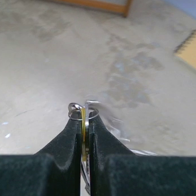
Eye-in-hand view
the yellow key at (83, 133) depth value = 10.8 cm.
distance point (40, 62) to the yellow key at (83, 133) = 32.9 cm.
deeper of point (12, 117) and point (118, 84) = Point (118, 84).
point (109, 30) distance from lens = 47.2 cm.
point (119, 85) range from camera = 40.8 cm.
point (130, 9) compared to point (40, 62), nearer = Point (40, 62).
